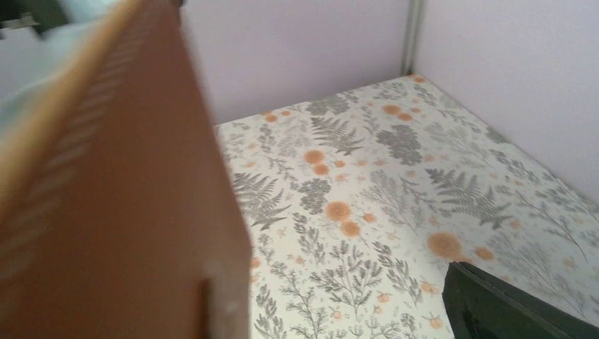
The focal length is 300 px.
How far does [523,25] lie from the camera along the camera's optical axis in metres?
0.517

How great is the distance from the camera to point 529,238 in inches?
17.86

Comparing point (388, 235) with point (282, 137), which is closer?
point (388, 235)

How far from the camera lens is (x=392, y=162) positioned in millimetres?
594

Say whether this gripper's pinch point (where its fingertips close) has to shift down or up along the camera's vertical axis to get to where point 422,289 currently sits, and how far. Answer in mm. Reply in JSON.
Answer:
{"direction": "down", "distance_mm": 128}

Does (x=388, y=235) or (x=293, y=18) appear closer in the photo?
(x=388, y=235)

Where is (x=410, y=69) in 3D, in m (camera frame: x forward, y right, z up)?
(0.839, 0.306, 0.285)

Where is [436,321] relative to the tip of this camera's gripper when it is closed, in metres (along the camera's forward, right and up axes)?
(0.289, 0.171, -0.157)

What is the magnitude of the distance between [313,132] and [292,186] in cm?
16.4

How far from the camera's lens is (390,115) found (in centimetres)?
70.1

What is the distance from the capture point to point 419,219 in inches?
19.50

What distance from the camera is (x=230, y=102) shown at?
0.751 metres

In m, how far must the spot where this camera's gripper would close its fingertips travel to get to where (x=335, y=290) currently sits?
0.359

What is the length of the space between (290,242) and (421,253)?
0.200m

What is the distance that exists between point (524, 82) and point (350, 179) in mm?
361

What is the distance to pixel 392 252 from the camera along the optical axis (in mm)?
458

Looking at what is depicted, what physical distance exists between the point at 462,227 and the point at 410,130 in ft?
0.827

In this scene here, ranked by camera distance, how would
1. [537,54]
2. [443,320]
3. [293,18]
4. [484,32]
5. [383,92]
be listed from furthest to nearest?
[383,92], [293,18], [484,32], [537,54], [443,320]

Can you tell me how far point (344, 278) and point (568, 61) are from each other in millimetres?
481

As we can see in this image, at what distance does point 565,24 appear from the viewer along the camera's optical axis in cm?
45.6

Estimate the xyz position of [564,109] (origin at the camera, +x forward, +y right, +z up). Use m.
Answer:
(0.492, 0.433, 0.102)

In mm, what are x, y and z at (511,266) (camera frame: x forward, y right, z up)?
(425, 299, -134)

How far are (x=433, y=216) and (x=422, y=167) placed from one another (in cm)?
11.5

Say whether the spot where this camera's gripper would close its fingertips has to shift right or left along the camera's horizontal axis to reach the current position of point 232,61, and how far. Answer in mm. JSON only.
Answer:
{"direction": "left", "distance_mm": 158}

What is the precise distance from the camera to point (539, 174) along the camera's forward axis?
0.539 metres

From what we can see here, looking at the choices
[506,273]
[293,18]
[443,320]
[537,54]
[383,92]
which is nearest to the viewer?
[443,320]

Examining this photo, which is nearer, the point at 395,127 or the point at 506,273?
the point at 506,273
